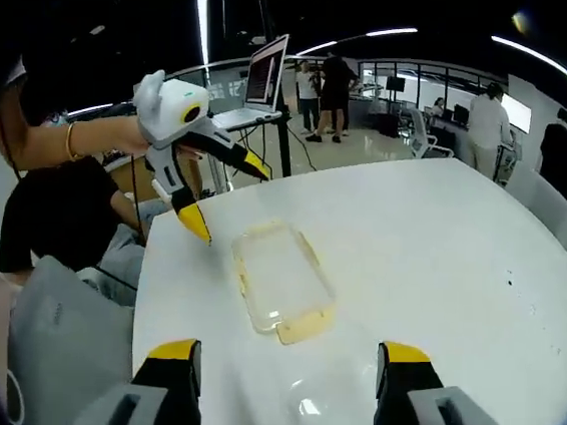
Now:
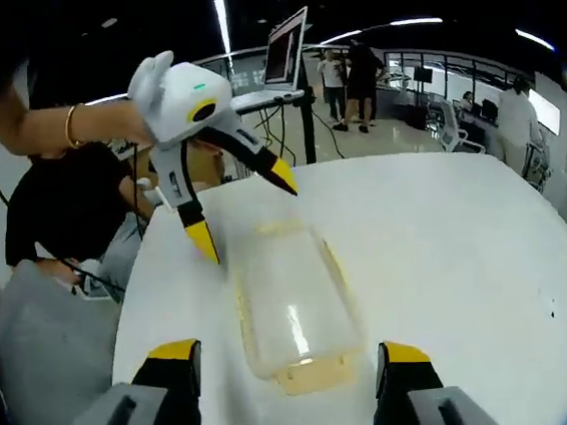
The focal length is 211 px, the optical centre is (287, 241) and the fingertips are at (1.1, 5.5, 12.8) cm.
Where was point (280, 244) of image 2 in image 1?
[267, 239]
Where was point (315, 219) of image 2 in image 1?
[293, 220]
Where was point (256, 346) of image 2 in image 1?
[255, 309]
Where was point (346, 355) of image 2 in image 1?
[325, 310]
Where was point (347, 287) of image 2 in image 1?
[320, 265]
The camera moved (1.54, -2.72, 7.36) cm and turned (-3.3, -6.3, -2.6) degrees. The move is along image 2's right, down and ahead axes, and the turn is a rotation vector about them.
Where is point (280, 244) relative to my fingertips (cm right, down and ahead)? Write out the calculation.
In image 1: (267, 239)
Lens distortion: small
With the camera's turn undone = (267, 239) rotated by (3.3, 6.3, 2.6) degrees = (291, 226)
Parallax in y = 226 - 244 = -18 px
Pixels from centre = 226 - 241 = -15 px
Depth = (focal length · move down - pixels from centre · move ahead) / parallax = (211 · (-2.72) - (-15) · 7.36) / (-18) = (-573.92 - (-110.4)) / (-18) = -463.52 / (-18) = 25.8 cm
Right of the camera = (x - centre x) · depth / focal length = (280 - 287) · 25.8 / 211 = -0.9 cm
Down from the camera = (y - centre y) · depth / focal length = (244 - 241) · 25.8 / 211 = 0.4 cm
From the fingertips = (right, down, depth) - fingertips = (-0.9, 0.4, 25.8) - (1.1, 5.5, 12.8) = (-2.0, -5.1, 13.0) cm
Between the fingers? no
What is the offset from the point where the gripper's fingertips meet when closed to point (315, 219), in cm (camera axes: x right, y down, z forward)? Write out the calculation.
In image 1: (293, 220)
Lens distortion: small
With the camera's turn undone = (293, 220) rotated by (3.3, 6.3, 2.6) degrees = (318, 208)
Parallax in y = 208 - 219 = -11 px
Pixels from centre = 208 - 241 = -33 px
Depth = (focal length · move down - pixels from centre · move ahead) / parallax = (211 · (-2.72) - (-33) · 7.36) / (-11) = (-573.92 - (-242.88)) / (-11) = -331.04 / (-11) = 30.1 cm
Right of the camera = (x - centre x) · depth / focal length = (315 - 287) · 30.1 / 211 = 4.0 cm
Down from the camera = (y - centre y) · depth / focal length = (219 - 241) · 30.1 / 211 = -3.1 cm
From the fingertips = (right, down, depth) - fingertips = (4.0, -3.1, 30.1) - (1.1, 5.5, 12.8) = (2.9, -8.6, 17.3) cm
Between the fingers? no
